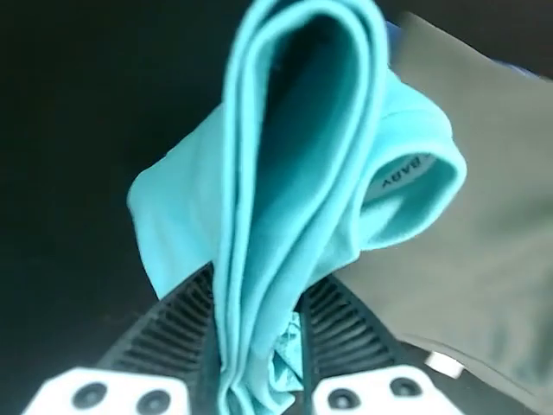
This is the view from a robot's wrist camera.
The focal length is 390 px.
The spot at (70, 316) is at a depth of 244 millimeters.
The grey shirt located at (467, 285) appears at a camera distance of 259 millimeters.
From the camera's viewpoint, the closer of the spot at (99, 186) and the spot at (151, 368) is the spot at (151, 368).
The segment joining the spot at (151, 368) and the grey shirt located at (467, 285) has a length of 230 millimeters.
